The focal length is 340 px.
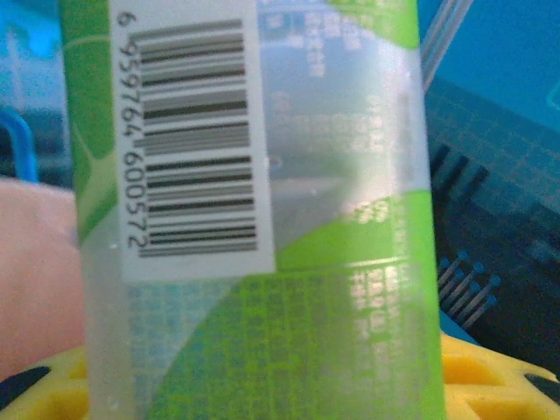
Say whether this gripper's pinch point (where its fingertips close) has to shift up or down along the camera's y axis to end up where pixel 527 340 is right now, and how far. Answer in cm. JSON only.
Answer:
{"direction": "down", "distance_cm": 21.3}

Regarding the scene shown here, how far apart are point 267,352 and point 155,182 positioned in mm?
30

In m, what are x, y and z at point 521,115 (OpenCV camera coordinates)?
(0.418, -0.164, 0.584)

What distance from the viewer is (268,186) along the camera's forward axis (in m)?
0.051

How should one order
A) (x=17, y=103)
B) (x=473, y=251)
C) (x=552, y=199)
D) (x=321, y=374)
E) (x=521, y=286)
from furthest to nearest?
(x=473, y=251), (x=521, y=286), (x=552, y=199), (x=17, y=103), (x=321, y=374)

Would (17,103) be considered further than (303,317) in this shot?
Yes

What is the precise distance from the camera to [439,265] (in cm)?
74.1

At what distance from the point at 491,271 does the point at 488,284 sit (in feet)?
0.094

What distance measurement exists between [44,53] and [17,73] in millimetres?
30

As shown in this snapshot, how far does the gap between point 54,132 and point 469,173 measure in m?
0.685

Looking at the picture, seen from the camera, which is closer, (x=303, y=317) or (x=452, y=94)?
(x=303, y=317)

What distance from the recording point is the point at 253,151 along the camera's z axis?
52mm

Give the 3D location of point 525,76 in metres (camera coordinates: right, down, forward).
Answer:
(0.415, -0.225, 0.570)

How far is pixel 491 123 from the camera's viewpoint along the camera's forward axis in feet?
2.033

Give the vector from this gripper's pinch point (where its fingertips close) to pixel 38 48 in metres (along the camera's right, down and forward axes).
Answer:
(-0.226, -0.183, 0.219)

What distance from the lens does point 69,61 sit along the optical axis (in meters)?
0.053

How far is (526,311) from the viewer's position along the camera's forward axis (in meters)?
0.629

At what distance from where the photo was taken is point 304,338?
0.164 feet

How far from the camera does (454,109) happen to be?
26.08 inches

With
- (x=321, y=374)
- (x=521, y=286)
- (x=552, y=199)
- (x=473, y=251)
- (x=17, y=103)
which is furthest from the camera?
(x=473, y=251)

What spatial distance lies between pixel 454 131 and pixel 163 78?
0.729 m

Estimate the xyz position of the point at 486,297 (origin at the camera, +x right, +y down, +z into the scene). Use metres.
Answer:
(0.414, 0.176, 0.679)

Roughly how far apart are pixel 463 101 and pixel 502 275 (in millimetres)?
343

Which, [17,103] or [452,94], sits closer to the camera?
[17,103]

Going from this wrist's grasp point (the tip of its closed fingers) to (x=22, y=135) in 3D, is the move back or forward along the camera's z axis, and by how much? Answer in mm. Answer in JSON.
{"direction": "forward", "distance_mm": 253}

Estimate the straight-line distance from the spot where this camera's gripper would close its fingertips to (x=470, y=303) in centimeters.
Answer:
74.4

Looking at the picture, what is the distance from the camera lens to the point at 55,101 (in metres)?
0.347
